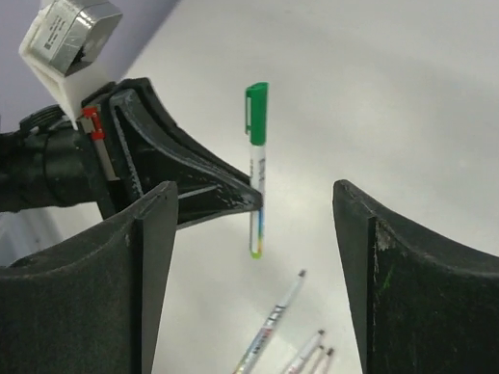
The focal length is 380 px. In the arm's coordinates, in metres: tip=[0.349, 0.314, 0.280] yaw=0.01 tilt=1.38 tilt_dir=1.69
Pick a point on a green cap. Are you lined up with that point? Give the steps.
Green cap: at (256, 93)
Going straight down, the gripper lands at: (391, 271)
Gap right in the image ≈ -0.026 m
Gap up in the image ≈ 0.081 m
Image right, in the arm's axes = (cos(yaw), sin(yaw)) = (cos(0.01), sin(0.01)) = (1.000, 0.010)
Image up, in the arm's axes = (-sin(yaw), cos(yaw)) = (-0.010, 1.000)
Move = gap right · image right + gap up · image up = -0.026 · (1.000, 0.010) + 0.081 · (-0.010, 1.000) = (-0.027, 0.081) m
Goal = tip + move = (0.349, 0.314) + (-0.027, 0.081) = (0.322, 0.395) m
Distance to move = √((-0.027)² + 0.081²) = 0.085 m
Lined up (within 0.02 m)? 0.085 ≥ 0.02, so no
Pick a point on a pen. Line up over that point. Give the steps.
Pen: at (249, 359)
Going straight down, the gripper lands at: (391, 271)
Gap right in the image ≈ -0.152 m
Gap up in the image ≈ -0.076 m
Image right, in the arm's axes = (cos(yaw), sin(yaw)) = (cos(0.01), sin(0.01)) = (1.000, 0.010)
Image up, in the arm's axes = (-sin(yaw), cos(yaw)) = (-0.010, 1.000)
Move = gap right · image right + gap up · image up = -0.152 · (1.000, 0.010) + (-0.076) · (-0.010, 1.000) = (-0.151, -0.078) m
Goal = tip + move = (0.349, 0.314) + (-0.151, -0.078) = (0.198, 0.236) m
Distance to move = √((-0.151)² + (-0.078)²) = 0.170 m
Lined up already (within 0.02 m)? 0.170 ≥ 0.02, so no
